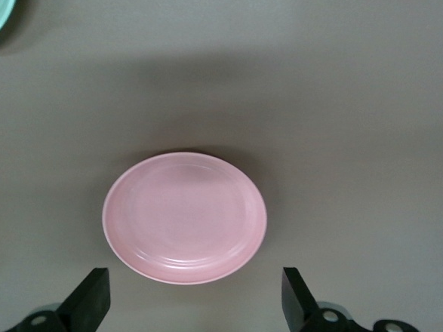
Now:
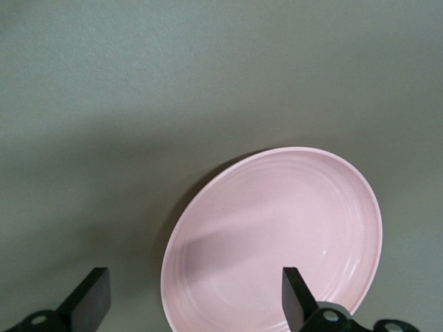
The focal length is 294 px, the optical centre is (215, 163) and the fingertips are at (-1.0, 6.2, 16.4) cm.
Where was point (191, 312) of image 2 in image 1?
[125, 231]
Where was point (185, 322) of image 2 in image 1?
[118, 236]
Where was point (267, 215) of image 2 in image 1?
[189, 191]
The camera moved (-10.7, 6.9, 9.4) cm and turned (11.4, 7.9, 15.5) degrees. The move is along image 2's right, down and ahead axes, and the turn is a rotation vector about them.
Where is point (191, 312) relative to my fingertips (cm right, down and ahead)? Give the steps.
Match in image 1: (125, 231)
Lens distortion: small
Corrected for the turn = (125, 231) rotated by (-11.4, -7.9, -15.5) degrees = (103, 333)
Shift in x = 103 - 191 = -88 px
Pixels from centre = 103 - 215 = -112 px
Depth = (focal length · move right - pixels from centre · move ahead) / shift = (294 · (-10.7) - (-112) · 9.4) / (-88) = (-3145.8 - (-1052.8)) / (-88) = -2093 / (-88) = 23.8 cm
Right of the camera ≈ -2.0 cm
Down from the camera ≈ 12.2 cm
Offset = (right, down, depth) - fingertips = (-2.0, 12.2, 23.8) - (-1.0, 6.2, 16.4) = (-1.0, 6.0, 7.4) cm
Between the fingers? no
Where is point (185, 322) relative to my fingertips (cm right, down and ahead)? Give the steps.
Match in image 1: (118, 236)
Lens distortion: small
Corrected for the turn = (118, 236) rotated by (-11.4, -7.9, -15.5) degrees = (96, 341)
Shift in x = 96 - 185 = -89 px
Pixels from centre = 96 - 215 = -119 px
Depth = (focal length · move right - pixels from centre · move ahead) / shift = (294 · (-10.7) - (-119) · 9.4) / (-89) = (-3145.8 - (-1118.6)) / (-89) = -2027.2 / (-89) = 22.8 cm
Right of the camera ≈ -2.3 cm
Down from the camera ≈ 12.5 cm
Offset = (right, down, depth) - fingertips = (-2.3, 12.5, 22.8) - (-1.0, 6.2, 16.4) = (-1.3, 6.3, 6.4) cm
Between the fingers? no
